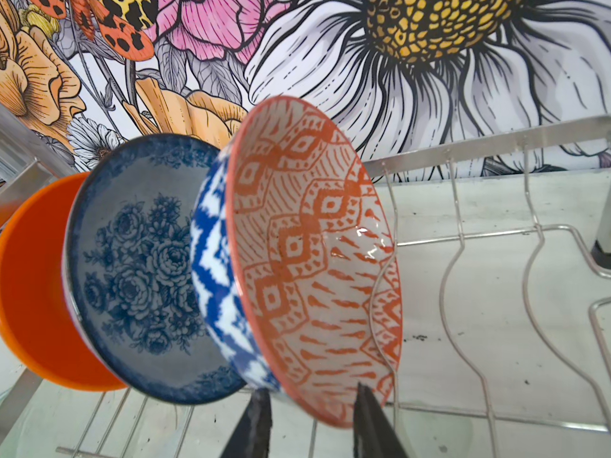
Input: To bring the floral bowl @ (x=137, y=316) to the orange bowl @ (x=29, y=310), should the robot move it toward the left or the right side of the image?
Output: Left.
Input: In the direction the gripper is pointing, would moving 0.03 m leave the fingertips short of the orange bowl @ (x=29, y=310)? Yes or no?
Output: Yes.
